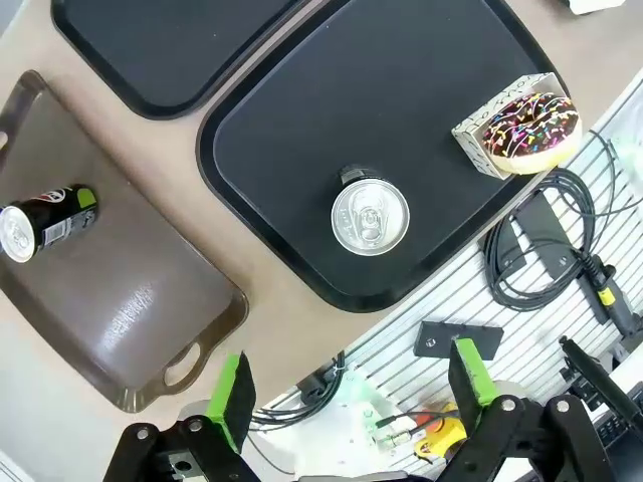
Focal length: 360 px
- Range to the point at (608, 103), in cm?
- 30.6 cm
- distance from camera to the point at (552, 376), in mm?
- 633 mm
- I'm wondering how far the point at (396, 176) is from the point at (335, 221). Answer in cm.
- 13.1 cm
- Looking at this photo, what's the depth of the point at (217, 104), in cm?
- 31.2 cm
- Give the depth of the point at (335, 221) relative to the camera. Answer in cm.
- 24.0 cm
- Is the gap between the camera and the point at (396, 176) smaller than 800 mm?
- yep
